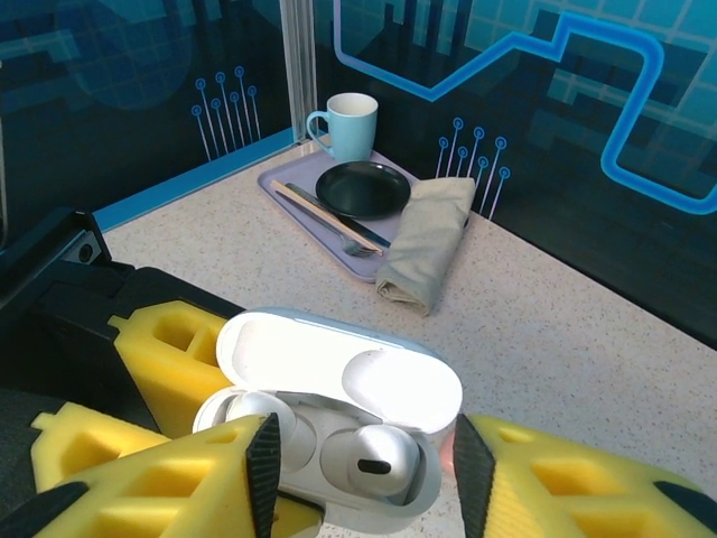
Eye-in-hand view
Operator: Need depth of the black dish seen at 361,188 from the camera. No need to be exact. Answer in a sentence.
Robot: The depth is 71 centimetres.
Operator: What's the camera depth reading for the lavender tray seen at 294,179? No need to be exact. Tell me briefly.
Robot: Roughly 74 centimetres from the viewpoint.
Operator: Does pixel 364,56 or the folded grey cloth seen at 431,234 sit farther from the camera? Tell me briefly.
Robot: Probably pixel 364,56.
